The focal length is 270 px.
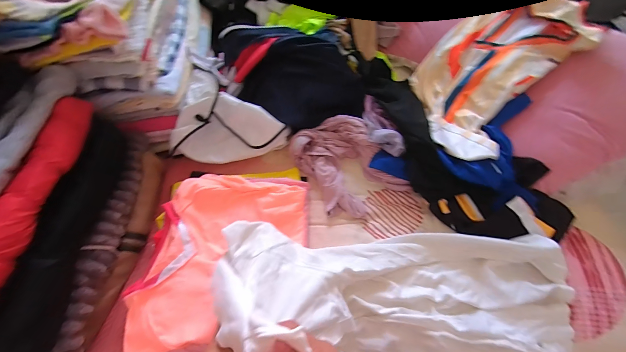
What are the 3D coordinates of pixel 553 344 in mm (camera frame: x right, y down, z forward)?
(404, 284, 451)

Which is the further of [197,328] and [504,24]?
[504,24]

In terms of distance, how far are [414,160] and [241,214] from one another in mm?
396

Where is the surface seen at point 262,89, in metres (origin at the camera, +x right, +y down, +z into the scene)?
(-0.130, -0.223, 0.685)

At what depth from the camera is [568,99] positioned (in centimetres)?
55.8

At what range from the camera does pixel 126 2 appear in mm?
555

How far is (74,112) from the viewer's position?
0.52 meters

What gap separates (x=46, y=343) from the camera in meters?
0.42

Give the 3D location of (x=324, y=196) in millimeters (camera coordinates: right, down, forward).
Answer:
(26, 48, 619)

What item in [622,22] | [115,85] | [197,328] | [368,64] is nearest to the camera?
[197,328]

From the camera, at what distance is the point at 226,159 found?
26.55 inches

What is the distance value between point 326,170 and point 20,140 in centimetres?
55.3

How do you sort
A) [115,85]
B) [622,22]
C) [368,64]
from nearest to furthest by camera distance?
1. [115,85]
2. [368,64]
3. [622,22]

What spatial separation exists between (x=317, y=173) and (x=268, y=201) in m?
0.13

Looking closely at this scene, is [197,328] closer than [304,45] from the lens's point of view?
Yes

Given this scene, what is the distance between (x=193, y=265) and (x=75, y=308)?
0.631 ft

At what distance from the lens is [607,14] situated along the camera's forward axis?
1143mm

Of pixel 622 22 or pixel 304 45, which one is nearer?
pixel 304 45

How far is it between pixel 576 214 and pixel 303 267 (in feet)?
1.93

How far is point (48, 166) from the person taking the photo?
0.46 meters

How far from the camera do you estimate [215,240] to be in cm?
57.0

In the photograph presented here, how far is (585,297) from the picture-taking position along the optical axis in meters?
0.48

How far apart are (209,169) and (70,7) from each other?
40.2 cm
